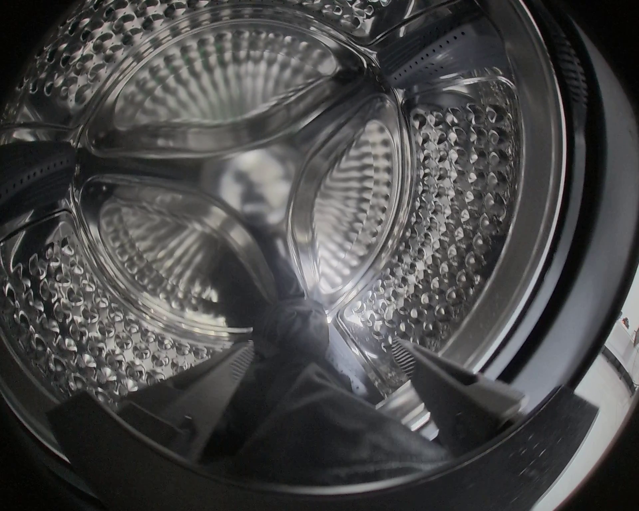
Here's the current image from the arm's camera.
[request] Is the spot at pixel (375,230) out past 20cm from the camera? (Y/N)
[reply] Y
